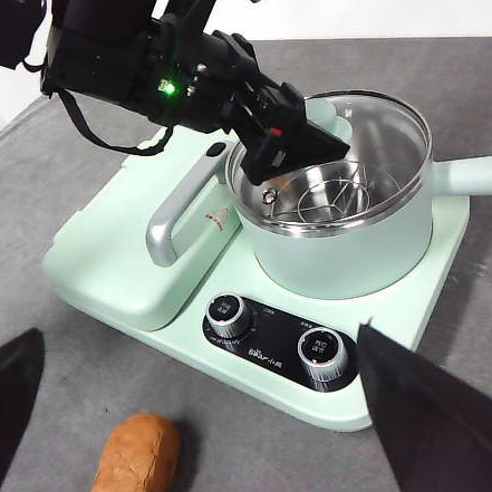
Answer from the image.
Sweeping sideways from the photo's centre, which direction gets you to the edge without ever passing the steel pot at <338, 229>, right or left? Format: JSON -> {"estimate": "left"}
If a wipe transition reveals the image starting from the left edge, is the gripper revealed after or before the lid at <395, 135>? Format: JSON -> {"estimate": "before"}
